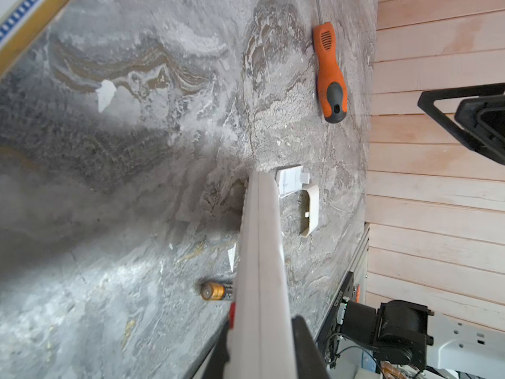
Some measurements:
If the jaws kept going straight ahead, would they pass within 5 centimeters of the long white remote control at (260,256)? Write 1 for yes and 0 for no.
1
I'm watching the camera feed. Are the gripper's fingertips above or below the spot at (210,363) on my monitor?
Above.
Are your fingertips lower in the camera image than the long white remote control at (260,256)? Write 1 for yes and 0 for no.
1.
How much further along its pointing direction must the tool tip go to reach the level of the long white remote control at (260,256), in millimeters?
Approximately 16 millimeters.
